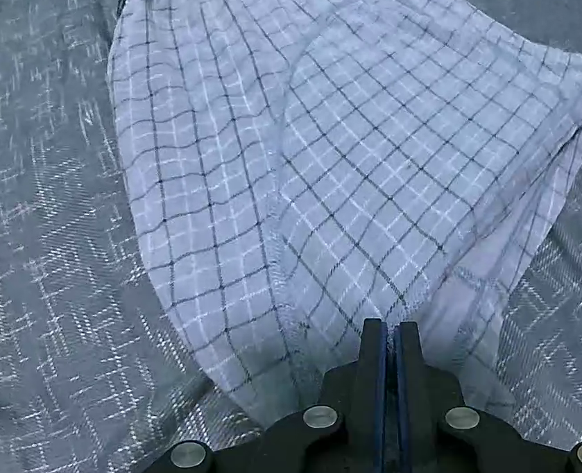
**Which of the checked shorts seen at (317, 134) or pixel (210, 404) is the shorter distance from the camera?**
Pixel (210, 404)

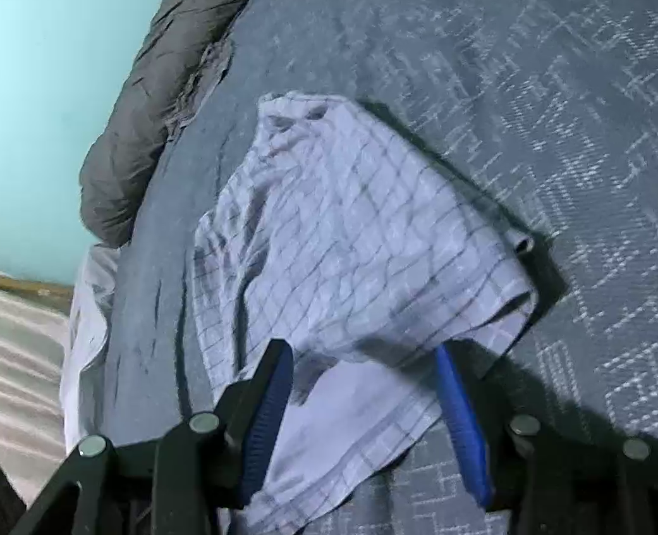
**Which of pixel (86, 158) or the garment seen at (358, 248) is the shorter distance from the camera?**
The garment seen at (358, 248)

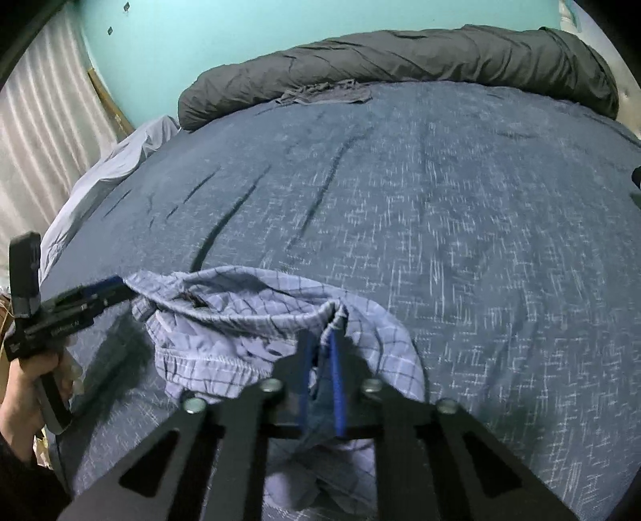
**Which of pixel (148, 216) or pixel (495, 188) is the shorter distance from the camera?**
Pixel (495, 188)

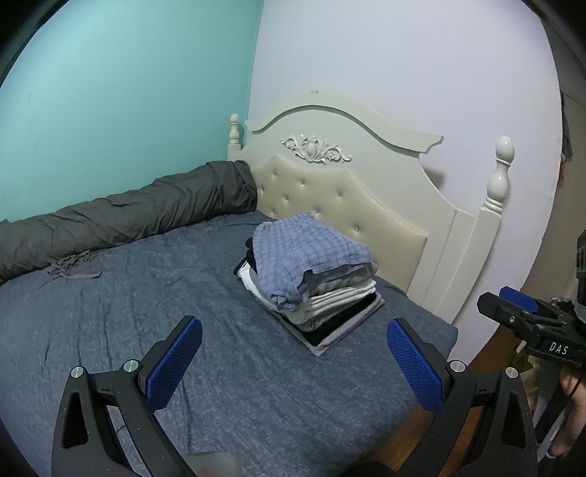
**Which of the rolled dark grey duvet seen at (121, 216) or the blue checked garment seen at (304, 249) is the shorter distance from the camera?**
The blue checked garment

